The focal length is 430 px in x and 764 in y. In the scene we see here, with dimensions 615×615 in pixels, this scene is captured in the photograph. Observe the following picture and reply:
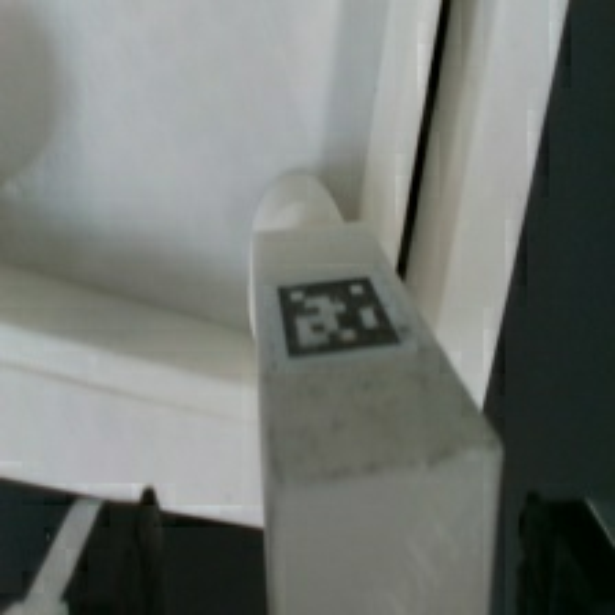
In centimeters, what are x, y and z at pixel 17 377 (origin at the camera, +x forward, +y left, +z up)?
(12.2, 8.3, -1.2)

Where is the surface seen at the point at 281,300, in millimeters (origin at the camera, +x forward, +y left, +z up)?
(88, 6, 0)

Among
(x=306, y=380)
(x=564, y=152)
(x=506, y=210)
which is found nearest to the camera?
(x=306, y=380)

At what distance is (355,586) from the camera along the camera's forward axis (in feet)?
0.202

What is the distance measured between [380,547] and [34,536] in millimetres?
152

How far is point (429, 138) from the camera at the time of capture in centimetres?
13.8

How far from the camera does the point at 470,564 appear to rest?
0.064m

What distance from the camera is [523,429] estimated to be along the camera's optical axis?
178 millimetres

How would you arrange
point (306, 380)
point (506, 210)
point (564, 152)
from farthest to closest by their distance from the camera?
point (564, 152) → point (506, 210) → point (306, 380)

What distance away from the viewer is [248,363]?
0.457 ft

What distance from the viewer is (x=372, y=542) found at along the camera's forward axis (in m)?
0.061

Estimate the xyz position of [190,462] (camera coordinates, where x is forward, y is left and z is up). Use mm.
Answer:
(133, 37, -28)

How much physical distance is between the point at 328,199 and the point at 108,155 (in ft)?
0.230

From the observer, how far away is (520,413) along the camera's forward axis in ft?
0.580

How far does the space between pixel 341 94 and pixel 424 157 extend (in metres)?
0.029

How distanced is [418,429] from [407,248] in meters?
0.089

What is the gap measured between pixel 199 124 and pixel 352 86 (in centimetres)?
5.0

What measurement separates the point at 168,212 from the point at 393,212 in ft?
0.240

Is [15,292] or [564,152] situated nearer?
[15,292]

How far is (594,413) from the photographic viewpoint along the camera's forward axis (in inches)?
7.16

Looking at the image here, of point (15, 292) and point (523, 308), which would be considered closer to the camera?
point (15, 292)

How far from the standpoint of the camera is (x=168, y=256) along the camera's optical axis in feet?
0.478

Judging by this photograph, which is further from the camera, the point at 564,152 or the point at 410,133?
the point at 564,152
